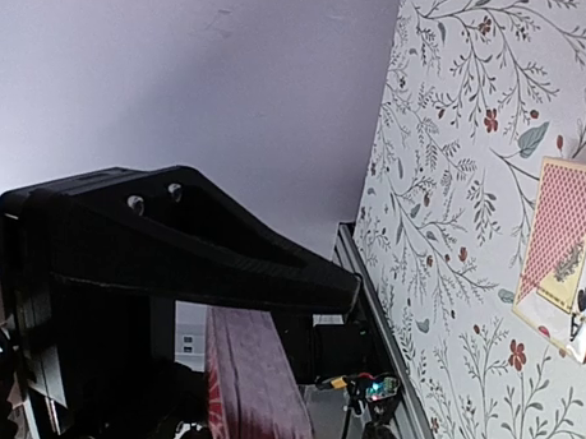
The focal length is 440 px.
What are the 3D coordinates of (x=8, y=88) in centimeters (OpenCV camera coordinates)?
(-39.4, -18.4, 49.8)

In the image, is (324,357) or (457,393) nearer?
(457,393)

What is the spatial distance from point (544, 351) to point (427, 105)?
0.25m

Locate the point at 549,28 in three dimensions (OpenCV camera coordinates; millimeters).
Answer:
(158, -117, 218)

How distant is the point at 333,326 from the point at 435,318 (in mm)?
160

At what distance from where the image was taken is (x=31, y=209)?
0.331 feet

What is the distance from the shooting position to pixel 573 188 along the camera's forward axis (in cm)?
18.4

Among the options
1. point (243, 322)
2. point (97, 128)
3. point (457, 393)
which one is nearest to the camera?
point (243, 322)

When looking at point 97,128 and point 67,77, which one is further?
point 97,128

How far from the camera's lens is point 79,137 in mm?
557

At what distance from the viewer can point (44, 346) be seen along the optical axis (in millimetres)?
110

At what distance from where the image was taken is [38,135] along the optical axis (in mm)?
544

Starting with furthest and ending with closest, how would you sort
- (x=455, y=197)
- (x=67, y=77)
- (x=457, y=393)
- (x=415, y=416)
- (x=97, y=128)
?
(x=97, y=128) → (x=67, y=77) → (x=415, y=416) → (x=455, y=197) → (x=457, y=393)

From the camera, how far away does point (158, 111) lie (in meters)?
0.56

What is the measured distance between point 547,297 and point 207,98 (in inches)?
18.85

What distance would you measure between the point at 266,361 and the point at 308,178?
0.56 metres

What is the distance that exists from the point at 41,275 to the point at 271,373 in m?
0.07

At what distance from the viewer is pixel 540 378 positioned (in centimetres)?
21.8

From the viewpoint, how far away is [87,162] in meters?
0.58

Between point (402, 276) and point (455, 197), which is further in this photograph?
point (402, 276)

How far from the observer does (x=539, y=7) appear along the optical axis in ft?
0.74

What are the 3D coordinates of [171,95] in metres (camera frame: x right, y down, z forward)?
(-0.160, -0.166, 0.547)

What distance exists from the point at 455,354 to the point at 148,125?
47.1 centimetres
